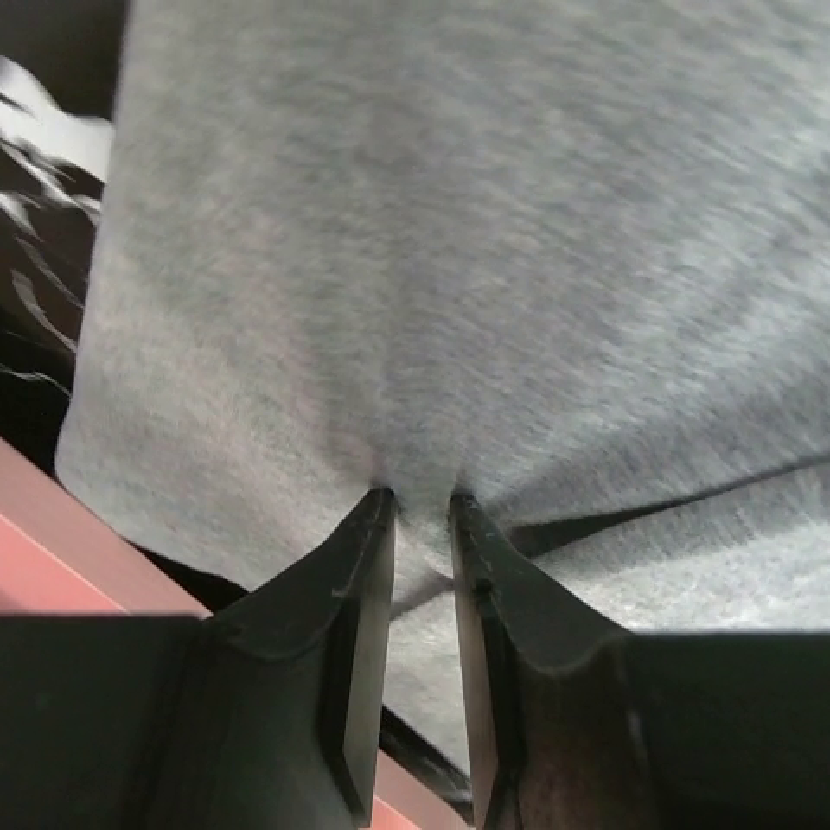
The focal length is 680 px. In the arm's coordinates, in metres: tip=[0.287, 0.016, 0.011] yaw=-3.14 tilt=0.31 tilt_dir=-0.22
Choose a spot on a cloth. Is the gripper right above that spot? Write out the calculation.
Cloth: at (533, 242)
Going straight down, the gripper lands at: (423, 506)
Gap right in the image ≈ 0.016 m
Gap up in the image ≈ 0.067 m
Image right, in the arm's axes = (cos(yaw), sin(yaw)) = (cos(-3.14), sin(-3.14)) = (-1.000, -0.002)
Image up, in the arm's axes = (-sin(yaw), cos(yaw)) = (0.002, -1.000)
Move = gap right · image right + gap up · image up = 0.016 · (-1.000, -0.002) + 0.067 · (0.002, -1.000) = (-0.016, -0.067) m
Target = tip + move = (0.287, 0.016) + (-0.016, -0.067) = (0.271, -0.051) m
Length of the move = √((-0.016)² + (-0.067)²) = 0.069 m
Lined up (within 0.02 m)? 0.069 ≥ 0.02, so no
